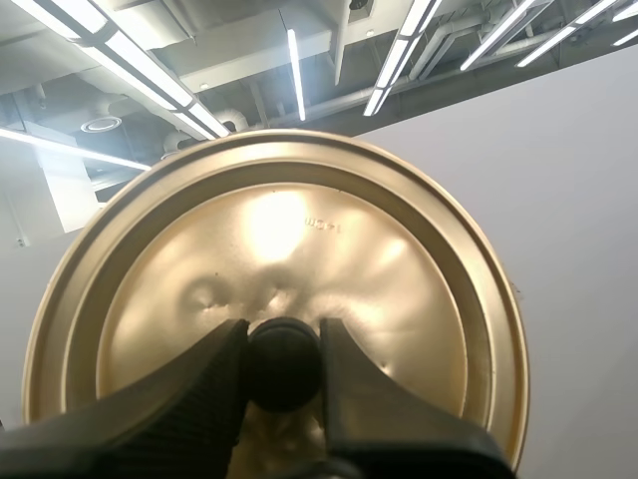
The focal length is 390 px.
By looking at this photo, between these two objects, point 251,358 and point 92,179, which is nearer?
point 251,358

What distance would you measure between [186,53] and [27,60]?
1.671 metres

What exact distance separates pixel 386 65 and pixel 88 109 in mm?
2735

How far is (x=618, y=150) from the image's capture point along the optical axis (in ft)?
1.745

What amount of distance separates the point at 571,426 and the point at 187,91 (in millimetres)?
3129

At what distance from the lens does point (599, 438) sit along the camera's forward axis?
22.09 inches

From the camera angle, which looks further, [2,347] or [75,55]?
[75,55]

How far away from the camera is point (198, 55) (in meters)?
3.713

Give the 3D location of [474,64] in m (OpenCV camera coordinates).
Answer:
(1.909, -2.247, 4.967)

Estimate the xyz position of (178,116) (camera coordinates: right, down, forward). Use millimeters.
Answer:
(-1232, -1023, 3230)

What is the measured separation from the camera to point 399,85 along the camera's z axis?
17.181 feet

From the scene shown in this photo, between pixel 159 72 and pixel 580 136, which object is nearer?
pixel 580 136

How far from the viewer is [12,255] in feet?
1.703

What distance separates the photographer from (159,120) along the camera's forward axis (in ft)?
13.729

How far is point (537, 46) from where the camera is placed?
483.0cm

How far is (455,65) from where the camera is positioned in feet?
17.172

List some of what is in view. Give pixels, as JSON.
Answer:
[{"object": "gold lid", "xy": [298, 220]}]

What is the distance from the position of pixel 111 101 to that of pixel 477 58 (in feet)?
13.454
